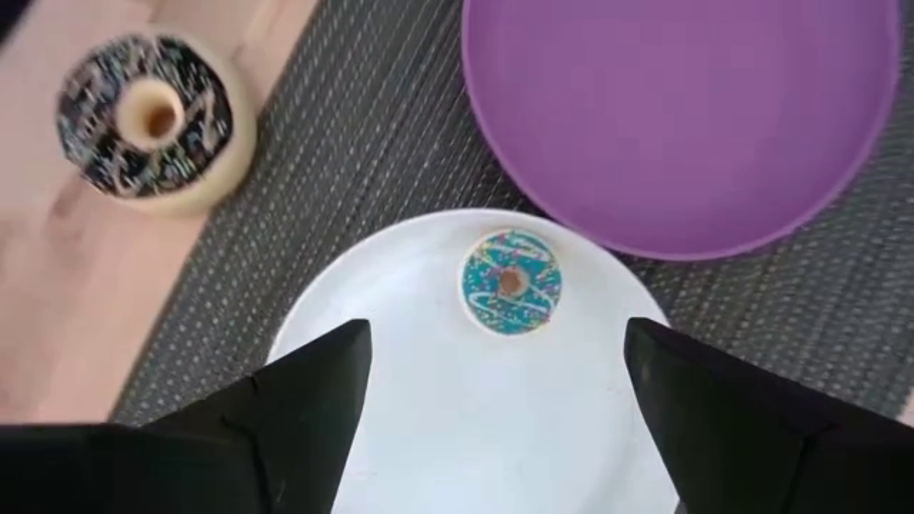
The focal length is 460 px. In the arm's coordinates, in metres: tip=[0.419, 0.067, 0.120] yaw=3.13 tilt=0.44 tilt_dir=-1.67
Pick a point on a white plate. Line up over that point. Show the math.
White plate: pixel (427, 427)
Spot straight below the gripper: (475, 323)
Gap right in the image ≈ -0.021 m
Gap up in the image ≈ -0.051 m
Image right, in the arm's axes = (cos(yaw), sin(yaw)) = (cos(3.13), sin(3.13)) = (-1.000, 0.012)
Image up, in the arm's axes = (-sin(yaw), cos(yaw)) = (-0.012, -1.000)
Move = gap right · image right + gap up · image up = -0.021 · (-1.000, 0.012) + (-0.051) · (-0.012, -1.000) = (0.022, 0.051) m
New position = tip + move = (0.419, 0.067) + (0.022, 0.051) = (0.441, 0.118) m
Distance to move = √(0.022² + 0.051²) = 0.056 m
Lined up already (within 0.02 m)? 0.056 ≥ 0.02, so no
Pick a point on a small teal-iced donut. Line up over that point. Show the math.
Small teal-iced donut: pixel (510, 280)
Spot straight below the gripper: (475, 323)
Gap right in the image ≈ 0.017 m
Gap up in the image ≈ 0.019 m
Image right, in the arm's axes = (cos(yaw), sin(yaw)) = (cos(3.13), sin(3.13)) = (-1.000, 0.012)
Image up, in the arm's axes = (-sin(yaw), cos(yaw)) = (-0.012, -1.000)
Move = gap right · image right + gap up · image up = 0.017 · (-1.000, 0.012) + 0.019 · (-0.012, -1.000) = (-0.017, -0.019) m
New position = tip + move = (0.419, 0.067) + (-0.017, -0.019) = (0.402, 0.048) m
Distance to move = √((-0.017)² + (-0.019)²) = 0.025 m
Lined up already (within 0.02 m)? 0.025 ≥ 0.02, so no
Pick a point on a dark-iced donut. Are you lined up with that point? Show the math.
Dark-iced donut: pixel (143, 117)
Spot straight below the gripper: (475, 323)
Gap right in the image ≈ -0.146 m
Gap up in the image ≈ 0.091 m
Image right, in the arm's axes = (cos(yaw), sin(yaw)) = (cos(3.13), sin(3.13)) = (-1.000, 0.012)
Image up, in the arm's axes = (-sin(yaw), cos(yaw)) = (-0.012, -1.000)
Move = gap right · image right + gap up · image up = -0.146 · (-1.000, 0.012) + 0.091 · (-0.012, -1.000) = (0.145, -0.093) m
New position = tip + move = (0.419, 0.067) + (0.145, -0.093) = (0.564, -0.026) m
Distance to move = √(0.145² + (-0.093)²) = 0.172 m
Lined up (within 0.02 m)? 0.172 ≥ 0.02, so no
